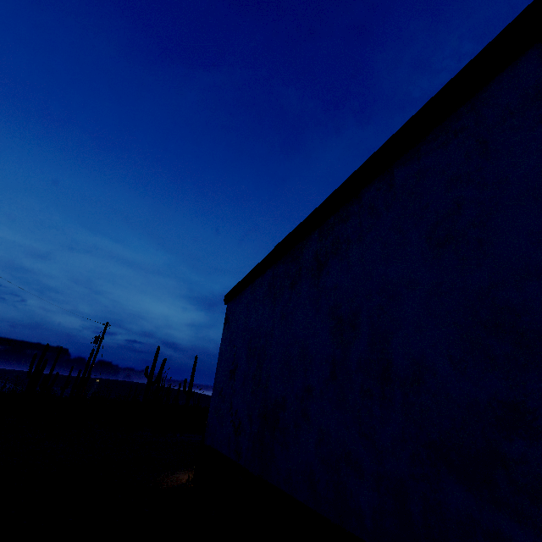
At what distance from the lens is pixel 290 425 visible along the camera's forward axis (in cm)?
319

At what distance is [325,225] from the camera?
12.2 feet

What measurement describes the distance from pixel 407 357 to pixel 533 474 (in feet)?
2.79

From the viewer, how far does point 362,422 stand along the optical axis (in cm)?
227

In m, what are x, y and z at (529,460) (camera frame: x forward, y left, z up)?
(1.32, -1.26, -0.92)

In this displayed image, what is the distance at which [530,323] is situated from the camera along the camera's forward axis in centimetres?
146

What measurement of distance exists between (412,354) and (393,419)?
0.51 m

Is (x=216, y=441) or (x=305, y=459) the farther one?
(x=216, y=441)

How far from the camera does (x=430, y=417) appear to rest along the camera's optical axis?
1.79 metres

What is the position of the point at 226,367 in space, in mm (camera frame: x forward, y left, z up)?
(5879, 965, -2104)

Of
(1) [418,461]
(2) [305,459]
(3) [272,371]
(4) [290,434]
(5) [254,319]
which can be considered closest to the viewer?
(1) [418,461]

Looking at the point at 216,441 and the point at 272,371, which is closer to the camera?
the point at 272,371

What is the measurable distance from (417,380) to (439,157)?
1.82 metres

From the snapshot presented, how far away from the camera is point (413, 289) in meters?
2.17

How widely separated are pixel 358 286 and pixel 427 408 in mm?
1227

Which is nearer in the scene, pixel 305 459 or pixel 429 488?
pixel 429 488

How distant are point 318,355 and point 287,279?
152cm

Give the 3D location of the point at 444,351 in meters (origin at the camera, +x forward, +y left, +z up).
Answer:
(1.83, -1.17, -0.54)

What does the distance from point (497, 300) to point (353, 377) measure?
1327 millimetres

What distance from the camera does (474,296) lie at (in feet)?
5.73

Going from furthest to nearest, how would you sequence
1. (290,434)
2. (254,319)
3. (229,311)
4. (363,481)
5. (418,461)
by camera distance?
1. (229,311)
2. (254,319)
3. (290,434)
4. (363,481)
5. (418,461)

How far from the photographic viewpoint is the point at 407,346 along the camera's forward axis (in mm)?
2080

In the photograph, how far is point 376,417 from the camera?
216 cm
